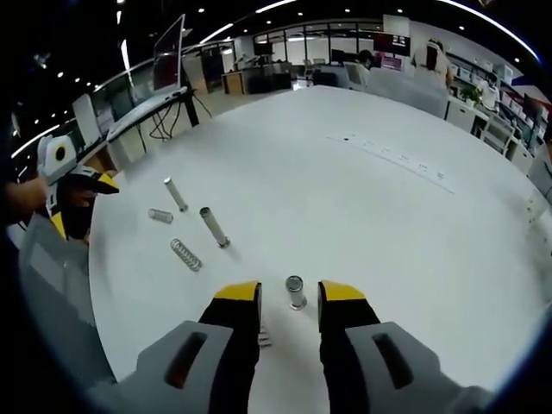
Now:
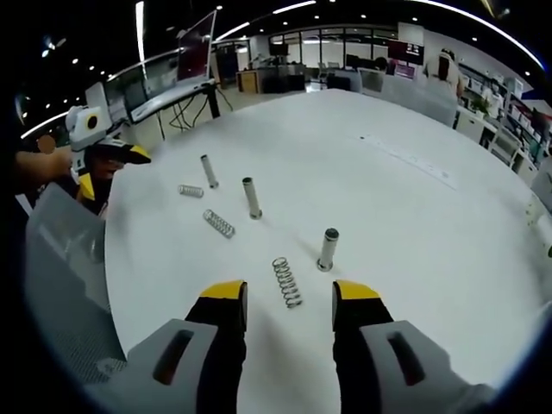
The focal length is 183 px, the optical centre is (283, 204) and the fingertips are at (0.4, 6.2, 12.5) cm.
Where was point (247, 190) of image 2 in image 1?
[207, 221]
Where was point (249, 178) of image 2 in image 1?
[208, 208]
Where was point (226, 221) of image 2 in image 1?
[192, 253]
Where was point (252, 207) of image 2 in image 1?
[217, 237]
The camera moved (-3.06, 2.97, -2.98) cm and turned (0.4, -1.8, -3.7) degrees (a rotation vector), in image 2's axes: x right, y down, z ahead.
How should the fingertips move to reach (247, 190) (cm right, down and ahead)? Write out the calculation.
Same point in image 1: (207, 221)
Lens distortion: too large to triangulate
Estimated depth ≈ 20.4 cm
Right of the camera = (x - centre x) × depth / focal length = (247 - 283) × 20.4 / 183 = -4.0 cm
Down from the camera = (y - centre y) × depth / focal length = (190 - 204) × 20.4 / 183 = -1.6 cm
Offset = (right, down, depth) - fingertips = (-4.0, -1.6, 20.4) - (0.4, 6.2, 12.5) = (-4.4, -7.8, 7.9) cm
Would closing now pinch that exact spot? no
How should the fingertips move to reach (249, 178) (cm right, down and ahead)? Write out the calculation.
Same point in image 1: (208, 208)
Lens distortion: too large to triangulate
Estimated depth ≈ 20.1 cm
Right of the camera = (x - centre x) × depth / focal length = (249 - 283) × 20.1 / 183 = -3.7 cm
Down from the camera = (y - centre y) × depth / focal length = (178 - 204) × 20.1 / 183 = -2.9 cm
Offset = (right, down, depth) - fingertips = (-3.7, -2.9, 20.1) - (0.4, 6.2, 12.5) = (-4.1, -9.1, 7.6) cm
Would closing now pinch that exact spot? no
